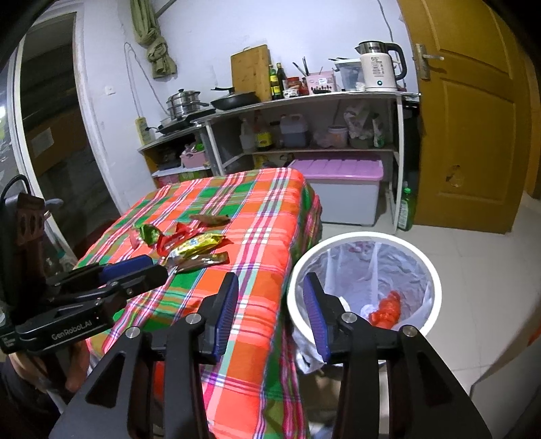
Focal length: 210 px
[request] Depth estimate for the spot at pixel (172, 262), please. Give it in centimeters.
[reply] 32.3 centimeters from the camera.
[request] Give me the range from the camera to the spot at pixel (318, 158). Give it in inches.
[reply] That's 46.7 inches.
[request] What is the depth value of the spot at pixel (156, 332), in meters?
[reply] I'd estimate 0.071 meters.
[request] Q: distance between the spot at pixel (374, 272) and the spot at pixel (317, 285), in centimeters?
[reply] My estimate is 34.0 centimeters.
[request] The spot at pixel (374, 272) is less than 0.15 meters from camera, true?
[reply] no
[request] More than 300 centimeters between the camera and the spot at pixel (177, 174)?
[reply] no
